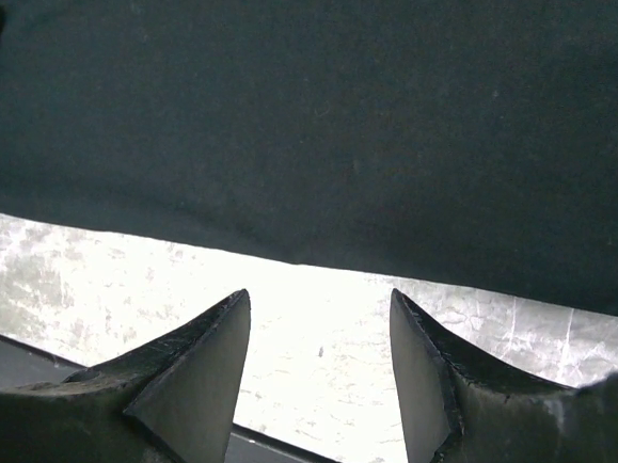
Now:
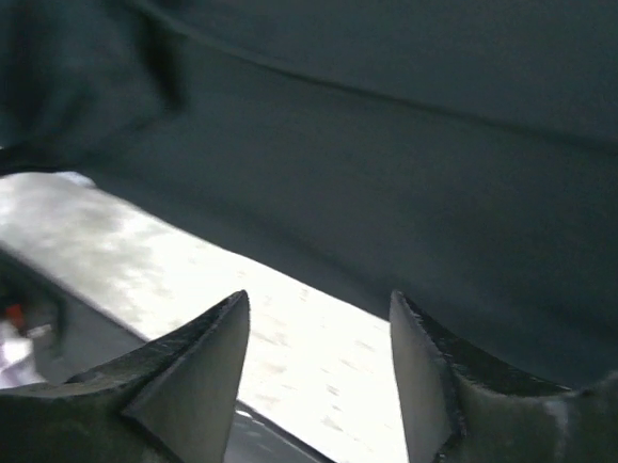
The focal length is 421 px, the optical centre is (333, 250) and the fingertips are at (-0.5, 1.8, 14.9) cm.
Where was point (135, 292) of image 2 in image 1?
[33, 309]
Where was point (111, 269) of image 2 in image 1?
[6, 291]
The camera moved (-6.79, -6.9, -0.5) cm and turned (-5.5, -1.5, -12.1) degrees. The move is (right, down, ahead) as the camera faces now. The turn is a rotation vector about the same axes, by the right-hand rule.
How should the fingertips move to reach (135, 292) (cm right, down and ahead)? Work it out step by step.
In image 1: (33, 309)
Lens distortion: small
Corrected for the turn = (33, 309) rotated by (5.5, 1.5, 12.1) degrees = (48, 206)
Disparity in x = 48 - 135 = -87 px
Pixels from centre = 48 - 333 = -285 px
Depth = (focal length * move right - pixels from centre * move ahead) / disparity = (421 * (-6.79) - (-285) * (-0.5)) / (-87) = (-2858.59 - 142.5) / (-87) = -3001.09 / (-87) = 34.5 cm
Right of the camera: about -16.4 cm
Down from the camera: about 3.5 cm
Offset = (right, down, depth) - fingertips = (-16.4, 3.5, 34.5) - (-0.5, 1.8, 14.9) = (-15.9, 1.7, 19.6) cm
Is that point where the fingertips would close? no
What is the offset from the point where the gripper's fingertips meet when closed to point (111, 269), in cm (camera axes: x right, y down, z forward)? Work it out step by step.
In image 1: (6, 291)
Lens distortion: small
Corrected for the turn = (6, 291) rotated by (5.5, 1.5, 12.1) degrees = (25, 183)
Disparity in x = 25 - 111 = -86 px
Pixels from centre = 25 - 333 = -308 px
Depth = (focal length * move right - pixels from centre * move ahead) / disparity = (421 * (-6.79) - (-308) * (-0.5)) / (-86) = (-2858.59 - 154) / (-86) = -3012.59 / (-86) = 35.0 cm
Right of the camera = (x - centre x) * depth / focal length = (111 - 333) * 35.0 / 421 = -18.5 cm
Down from the camera = (y - centre y) * depth / focal length = (269 - 250) * 35.0 / 421 = 1.6 cm
Offset = (right, down, depth) - fingertips = (-18.5, 1.6, 35.0) - (-0.5, 1.8, 14.9) = (-18.0, -0.2, 20.1) cm
Is that point where the fingertips would close? no
